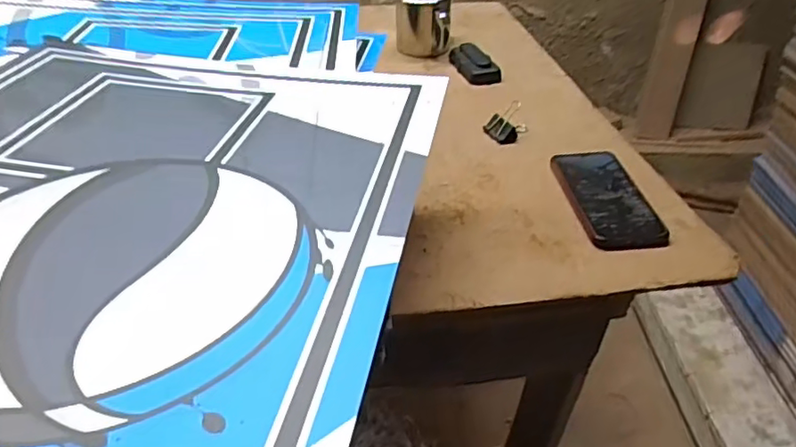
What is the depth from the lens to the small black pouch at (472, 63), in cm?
91.3
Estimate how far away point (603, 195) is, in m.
0.637
